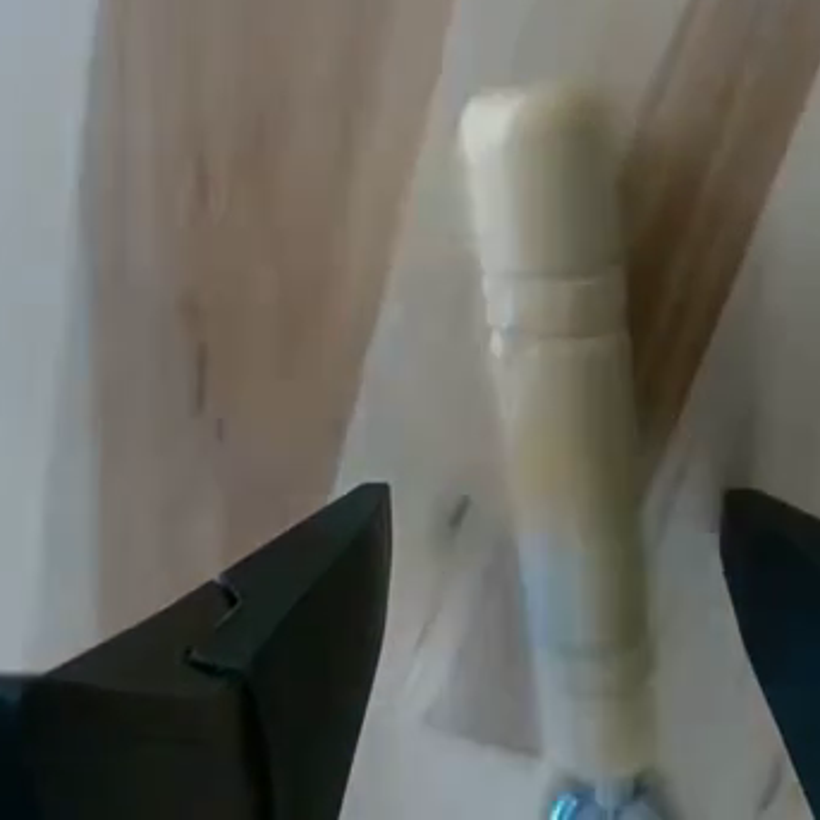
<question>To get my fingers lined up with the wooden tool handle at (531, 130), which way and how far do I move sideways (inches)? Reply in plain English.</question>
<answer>0.2 inches left to line up with the wooden tool handle.</answer>
